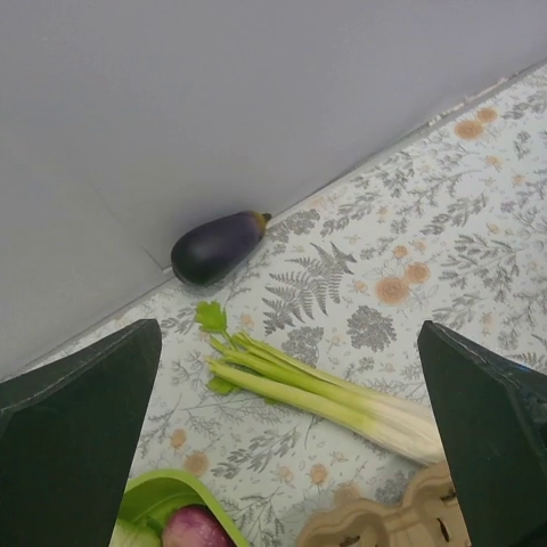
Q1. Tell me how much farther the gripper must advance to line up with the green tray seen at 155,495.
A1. 4.2 cm

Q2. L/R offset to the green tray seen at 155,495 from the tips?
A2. 14.8 cm to the left

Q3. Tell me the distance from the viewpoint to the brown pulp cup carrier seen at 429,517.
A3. 41.7 cm

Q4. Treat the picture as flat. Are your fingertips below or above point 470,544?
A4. above

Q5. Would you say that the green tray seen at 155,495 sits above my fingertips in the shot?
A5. no

